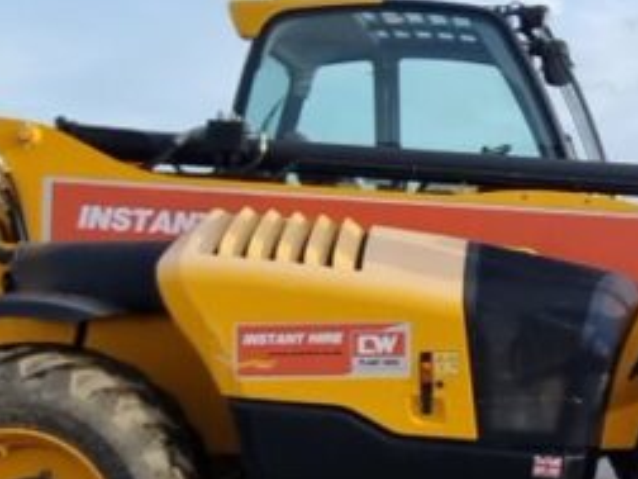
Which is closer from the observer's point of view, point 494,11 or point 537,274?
point 537,274

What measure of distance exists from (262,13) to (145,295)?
1.44m

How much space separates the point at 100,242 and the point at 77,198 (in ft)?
0.81

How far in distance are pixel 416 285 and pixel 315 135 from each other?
3.75 feet

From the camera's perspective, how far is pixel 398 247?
3.99 meters

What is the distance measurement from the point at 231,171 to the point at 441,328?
114cm

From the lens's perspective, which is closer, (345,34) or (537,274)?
(537,274)

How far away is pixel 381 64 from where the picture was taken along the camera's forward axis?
15.9ft

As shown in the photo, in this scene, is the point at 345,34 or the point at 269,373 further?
the point at 345,34

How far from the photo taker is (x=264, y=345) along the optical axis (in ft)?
12.5

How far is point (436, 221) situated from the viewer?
4235mm

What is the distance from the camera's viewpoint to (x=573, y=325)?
3760 mm

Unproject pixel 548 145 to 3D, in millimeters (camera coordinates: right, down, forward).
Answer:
(867, -360, 4533)

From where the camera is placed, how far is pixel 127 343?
438 centimetres

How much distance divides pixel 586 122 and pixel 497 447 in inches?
71.5

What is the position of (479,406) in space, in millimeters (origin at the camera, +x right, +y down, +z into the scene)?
(506, 529, 3781)

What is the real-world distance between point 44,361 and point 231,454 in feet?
2.51

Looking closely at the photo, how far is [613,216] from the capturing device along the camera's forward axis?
4.15 meters

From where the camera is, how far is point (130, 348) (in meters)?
4.39

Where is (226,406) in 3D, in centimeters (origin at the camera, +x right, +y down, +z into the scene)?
(-29, 56, 411)

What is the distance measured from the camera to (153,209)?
4.44 metres
